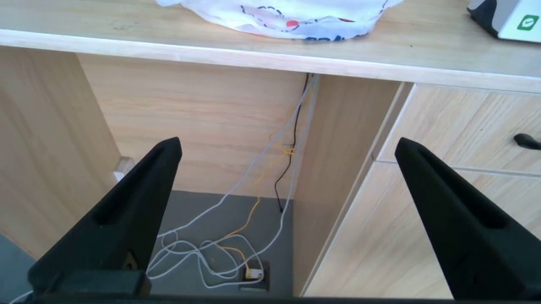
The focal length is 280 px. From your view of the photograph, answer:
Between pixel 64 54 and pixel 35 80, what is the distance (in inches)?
5.10

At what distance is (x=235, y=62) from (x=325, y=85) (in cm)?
48.6

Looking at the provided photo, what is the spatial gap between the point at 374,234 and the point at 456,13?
0.40m

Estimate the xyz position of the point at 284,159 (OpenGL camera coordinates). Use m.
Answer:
(0.057, -0.005, -1.089)

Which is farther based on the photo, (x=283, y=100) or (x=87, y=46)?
(x=283, y=100)

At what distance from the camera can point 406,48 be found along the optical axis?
32.2cm

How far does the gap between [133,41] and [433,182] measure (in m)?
0.30

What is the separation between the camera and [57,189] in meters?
0.79

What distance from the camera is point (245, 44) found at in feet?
0.97

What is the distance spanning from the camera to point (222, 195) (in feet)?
4.09

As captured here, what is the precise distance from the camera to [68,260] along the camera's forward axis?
0.07 metres

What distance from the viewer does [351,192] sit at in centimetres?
47.9

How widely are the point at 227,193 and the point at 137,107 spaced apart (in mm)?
527

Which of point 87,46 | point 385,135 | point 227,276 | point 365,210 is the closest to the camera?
point 87,46

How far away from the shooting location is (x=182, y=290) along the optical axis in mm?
1020

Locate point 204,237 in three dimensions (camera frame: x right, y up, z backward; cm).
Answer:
(-26.3, -32.4, -112.9)

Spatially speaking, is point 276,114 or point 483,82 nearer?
point 483,82

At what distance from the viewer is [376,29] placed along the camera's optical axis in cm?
35.4

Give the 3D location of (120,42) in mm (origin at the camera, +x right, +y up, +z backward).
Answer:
(-154, 119, -284)

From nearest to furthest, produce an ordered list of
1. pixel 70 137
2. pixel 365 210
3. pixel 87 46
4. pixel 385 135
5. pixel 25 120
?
pixel 87 46
pixel 385 135
pixel 365 210
pixel 25 120
pixel 70 137

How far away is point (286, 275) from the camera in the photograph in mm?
1054

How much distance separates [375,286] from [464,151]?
51.3 cm

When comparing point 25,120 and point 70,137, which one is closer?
point 25,120
